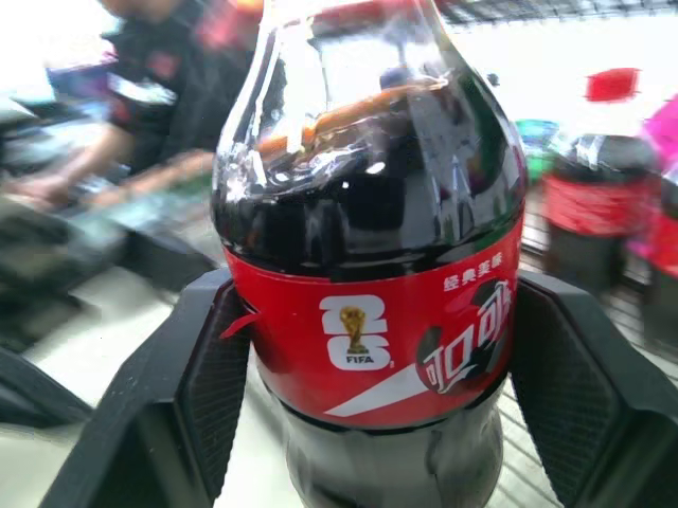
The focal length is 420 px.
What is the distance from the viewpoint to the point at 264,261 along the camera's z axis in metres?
0.066

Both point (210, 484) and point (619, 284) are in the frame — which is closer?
point (210, 484)

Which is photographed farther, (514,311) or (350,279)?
(514,311)

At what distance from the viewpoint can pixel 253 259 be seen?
2.65 inches

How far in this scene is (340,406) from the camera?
0.073m

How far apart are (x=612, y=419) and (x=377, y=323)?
0.035 meters

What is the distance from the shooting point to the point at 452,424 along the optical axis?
78 mm

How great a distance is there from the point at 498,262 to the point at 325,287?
28mm

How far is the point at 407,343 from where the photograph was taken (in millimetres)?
65

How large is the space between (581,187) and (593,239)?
39 mm

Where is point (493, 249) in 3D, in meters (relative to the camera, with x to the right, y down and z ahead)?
(0.024, -0.001, 0.064)

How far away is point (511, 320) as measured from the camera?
7.7 cm

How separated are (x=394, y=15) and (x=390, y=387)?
0.060 m

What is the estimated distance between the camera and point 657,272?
233 millimetres

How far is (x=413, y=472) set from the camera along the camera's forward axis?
0.083 m

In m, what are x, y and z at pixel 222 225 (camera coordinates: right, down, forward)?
(-0.019, -0.005, 0.071)

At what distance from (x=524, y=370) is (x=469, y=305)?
27mm

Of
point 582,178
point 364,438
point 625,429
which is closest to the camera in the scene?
point 625,429

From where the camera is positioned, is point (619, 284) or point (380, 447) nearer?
point (380, 447)

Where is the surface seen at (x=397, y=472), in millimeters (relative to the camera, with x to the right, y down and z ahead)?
(13, 43, 82)

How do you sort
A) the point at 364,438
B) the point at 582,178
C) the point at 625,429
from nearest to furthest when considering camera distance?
the point at 625,429 → the point at 364,438 → the point at 582,178

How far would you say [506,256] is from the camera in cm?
6.7

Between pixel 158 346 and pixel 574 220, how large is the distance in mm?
268
